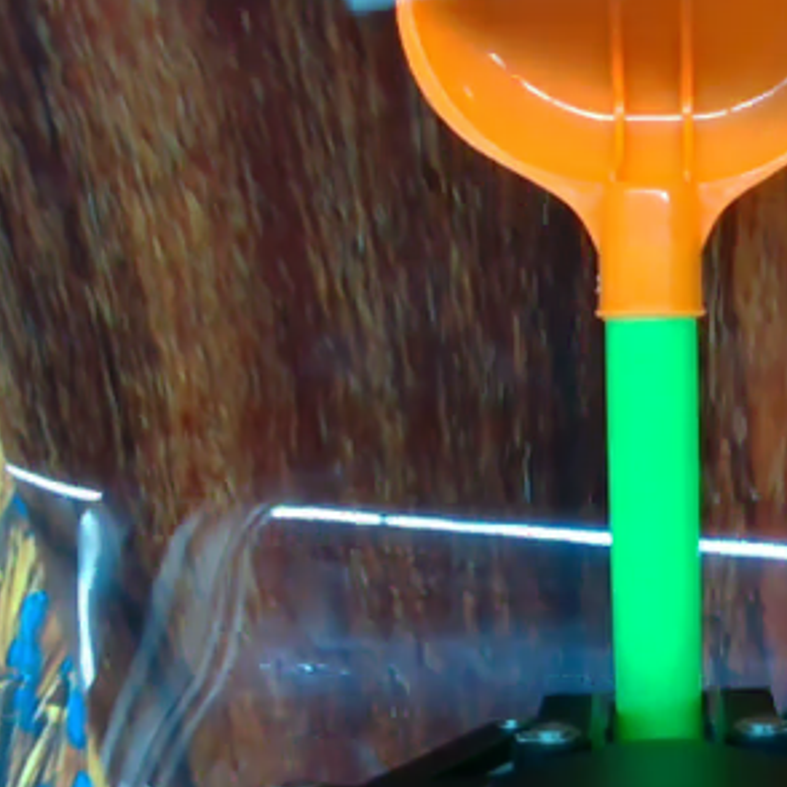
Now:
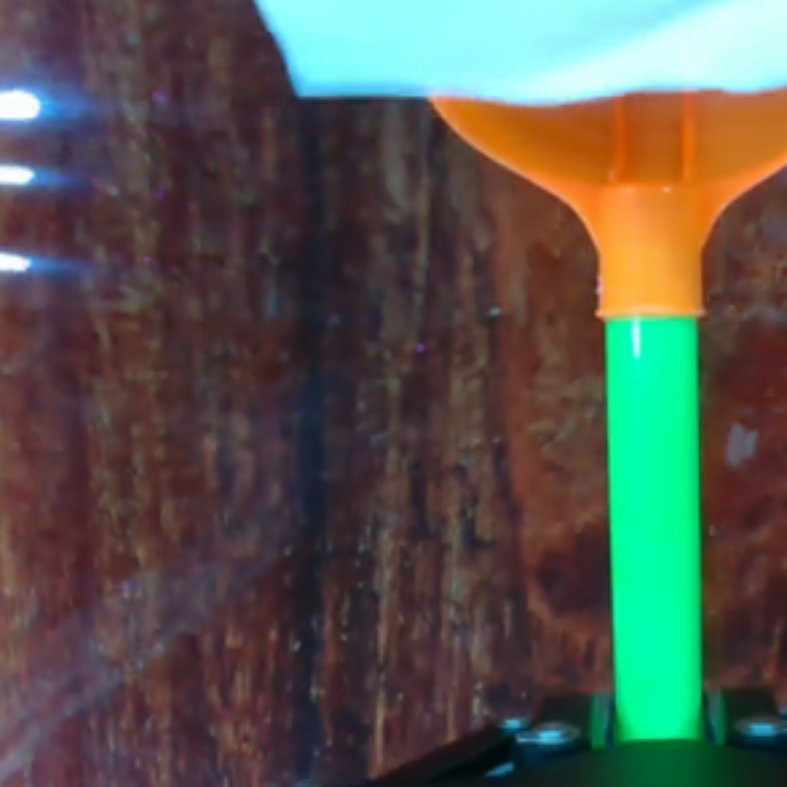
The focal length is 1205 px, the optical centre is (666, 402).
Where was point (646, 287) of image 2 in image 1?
moved
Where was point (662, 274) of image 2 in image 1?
moved
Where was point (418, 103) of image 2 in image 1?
hidden
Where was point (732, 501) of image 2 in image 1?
out of view
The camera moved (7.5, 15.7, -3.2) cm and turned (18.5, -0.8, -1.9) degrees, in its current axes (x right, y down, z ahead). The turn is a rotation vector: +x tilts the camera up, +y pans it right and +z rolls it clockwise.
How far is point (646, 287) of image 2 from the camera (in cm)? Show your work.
Match in image 1: it moved, so can't triangulate
Depth ≈ 16.3 cm
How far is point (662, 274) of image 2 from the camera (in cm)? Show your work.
Match in image 1: it moved, so can't triangulate
Depth ≈ 16.3 cm
